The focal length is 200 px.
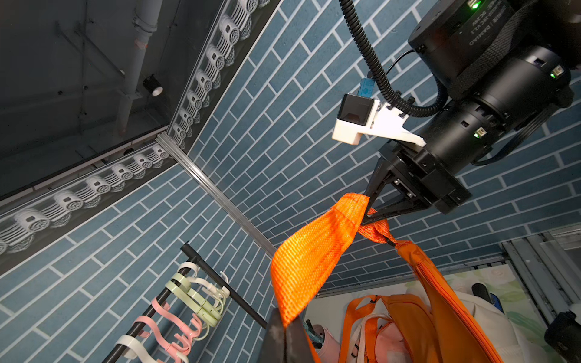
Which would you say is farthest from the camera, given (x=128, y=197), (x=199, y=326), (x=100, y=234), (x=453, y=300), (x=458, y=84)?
(x=128, y=197)

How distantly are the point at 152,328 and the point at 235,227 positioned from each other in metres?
0.535

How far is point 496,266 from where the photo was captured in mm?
577

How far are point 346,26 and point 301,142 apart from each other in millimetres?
282

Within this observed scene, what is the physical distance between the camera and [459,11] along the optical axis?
165mm

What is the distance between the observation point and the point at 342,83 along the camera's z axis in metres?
0.506

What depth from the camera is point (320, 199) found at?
724 millimetres

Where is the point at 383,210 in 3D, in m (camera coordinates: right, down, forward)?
(0.128, 0.019, 0.262)

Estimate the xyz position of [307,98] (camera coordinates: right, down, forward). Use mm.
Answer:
(64, -244, 555)

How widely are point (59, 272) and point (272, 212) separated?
2.018 feet

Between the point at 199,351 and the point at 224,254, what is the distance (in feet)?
0.973

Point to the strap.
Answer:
[314,251]

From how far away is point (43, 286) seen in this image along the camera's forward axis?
470 mm

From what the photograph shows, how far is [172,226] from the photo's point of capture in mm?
716

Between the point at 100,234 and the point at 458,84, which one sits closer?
the point at 458,84

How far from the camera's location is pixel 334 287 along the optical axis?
0.959 metres

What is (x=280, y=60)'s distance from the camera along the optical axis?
53.1 cm
